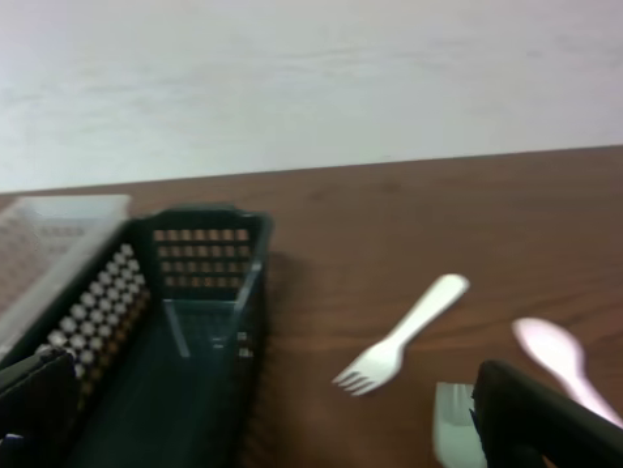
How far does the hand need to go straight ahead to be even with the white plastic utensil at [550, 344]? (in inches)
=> Something like 6.6 inches.
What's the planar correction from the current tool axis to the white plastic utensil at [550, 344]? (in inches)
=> Aligning the claw with the white plastic utensil at [550, 344] in the gripper's own frame takes 7.7 inches to the right and 4.8 inches down.
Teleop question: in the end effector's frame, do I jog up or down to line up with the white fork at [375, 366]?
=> In the end effector's frame, the vertical direction toward the white fork at [375, 366] is down.
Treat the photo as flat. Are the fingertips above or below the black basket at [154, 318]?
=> In the photo, the fingertips are below the black basket at [154, 318].
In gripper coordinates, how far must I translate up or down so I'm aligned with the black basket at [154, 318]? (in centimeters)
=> For the arm to point straight at the black basket at [154, 318], its up/down shift in the gripper's own frame is 14.9 centimeters down.
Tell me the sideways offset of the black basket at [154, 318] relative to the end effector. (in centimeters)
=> Roughly 10.3 centimeters to the left for the black basket at [154, 318].
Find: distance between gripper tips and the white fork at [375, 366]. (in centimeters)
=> Close to 22.6 centimeters.
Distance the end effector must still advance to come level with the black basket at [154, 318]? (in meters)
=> That'd be 0.232 meters.
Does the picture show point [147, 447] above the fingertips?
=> No.
